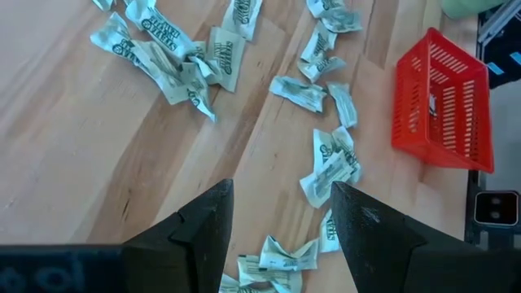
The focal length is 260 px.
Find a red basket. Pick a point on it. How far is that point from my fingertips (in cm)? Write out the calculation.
Where the fingertips would meet: pixel (286, 195), depth ≈ 11.0 cm
Red basket: pixel (442, 94), depth ≈ 37.7 cm
Ahead = object depth - fingertip depth = 37.7 - 11.0 = 26.7 cm
Right of the fingertips ≈ 25.0 cm
Down from the fingertips ≈ -9.7 cm
Straight-line distance = √(ahead² + right² + down²) = √(26.7² + 25.0² + (-9.7)²) = 37.8 cm
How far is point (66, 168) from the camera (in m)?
0.18
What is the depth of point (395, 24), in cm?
38.1
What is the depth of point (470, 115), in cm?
33.7
